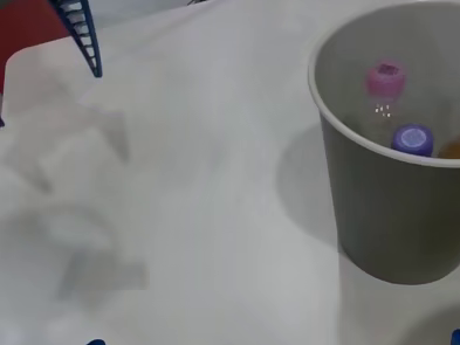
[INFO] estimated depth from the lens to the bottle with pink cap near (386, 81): 17 inches
